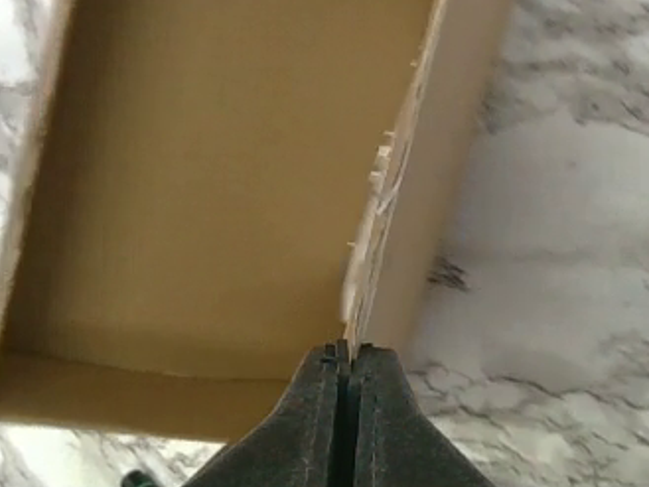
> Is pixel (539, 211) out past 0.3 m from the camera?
yep
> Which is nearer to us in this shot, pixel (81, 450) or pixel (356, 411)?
pixel (356, 411)
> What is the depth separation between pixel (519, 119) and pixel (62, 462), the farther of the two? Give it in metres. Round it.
about 0.19 m
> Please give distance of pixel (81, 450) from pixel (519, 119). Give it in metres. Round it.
about 0.38 m
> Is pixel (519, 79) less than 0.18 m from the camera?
nope
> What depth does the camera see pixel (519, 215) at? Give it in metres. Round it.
about 0.38 m
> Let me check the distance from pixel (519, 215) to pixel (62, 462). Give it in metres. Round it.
about 0.39 m
